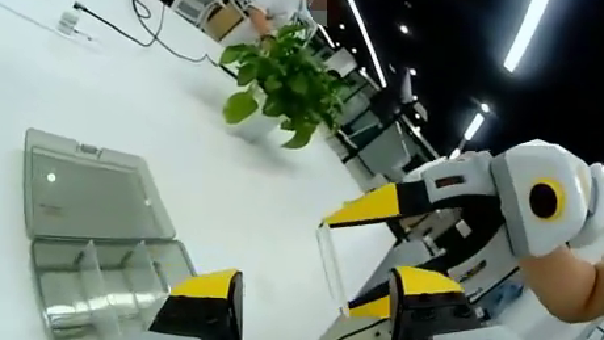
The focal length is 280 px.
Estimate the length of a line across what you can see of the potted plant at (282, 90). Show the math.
True size ≈ 29.2 cm
Edges: (223, 111), (332, 73)
Apparent size = √((332 − 223)² + (111 − 73)²) = 115 px
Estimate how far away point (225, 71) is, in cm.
99.8
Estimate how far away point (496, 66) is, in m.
3.116
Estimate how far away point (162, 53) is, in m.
0.606
